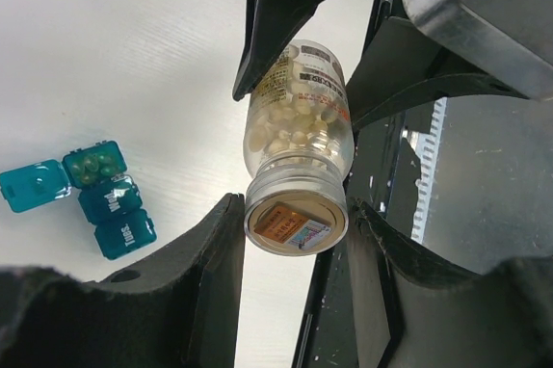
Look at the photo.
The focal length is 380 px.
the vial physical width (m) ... 0.05
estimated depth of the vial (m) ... 0.15
